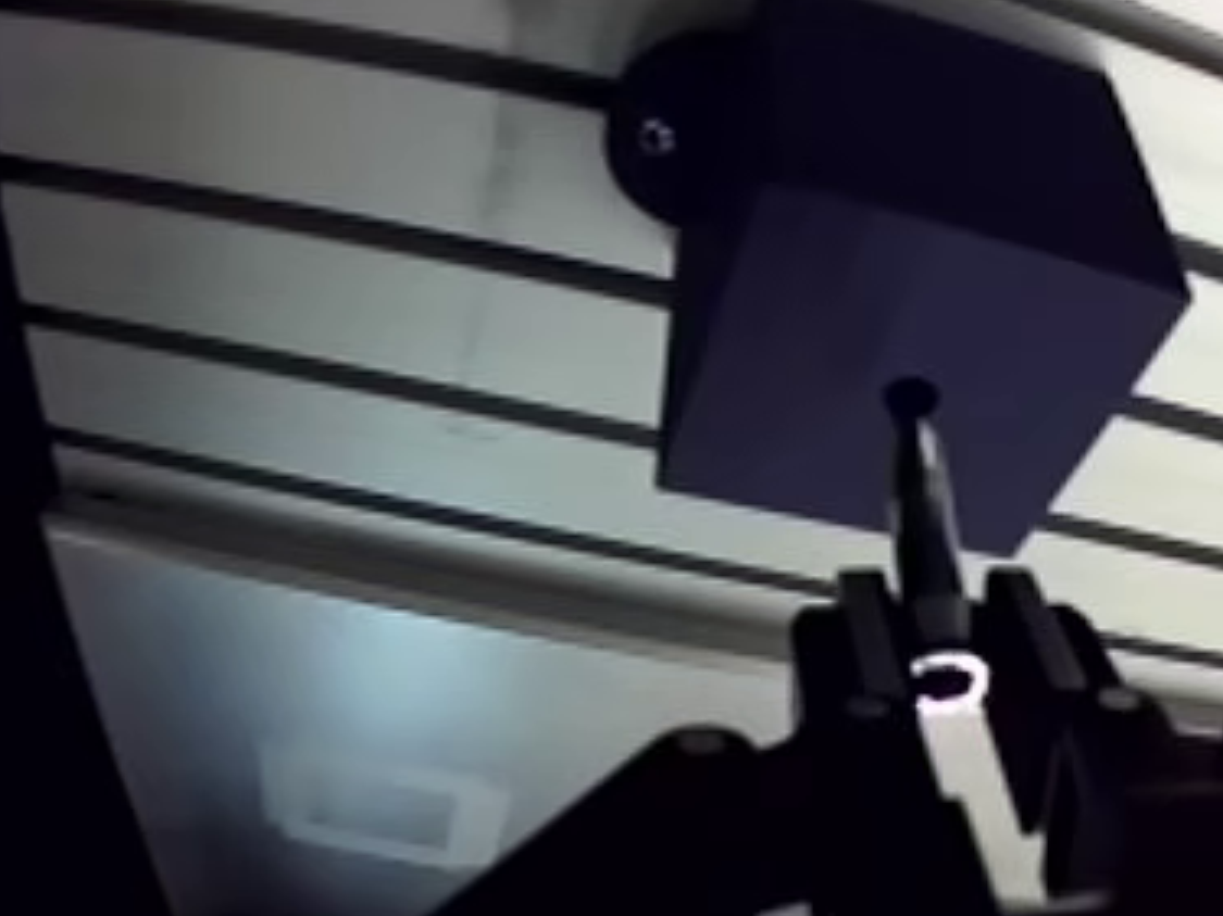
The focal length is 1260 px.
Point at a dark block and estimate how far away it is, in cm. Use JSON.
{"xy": [931, 236], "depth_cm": 18.8}
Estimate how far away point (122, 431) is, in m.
0.335
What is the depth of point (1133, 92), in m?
0.241
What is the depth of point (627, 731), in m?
0.425
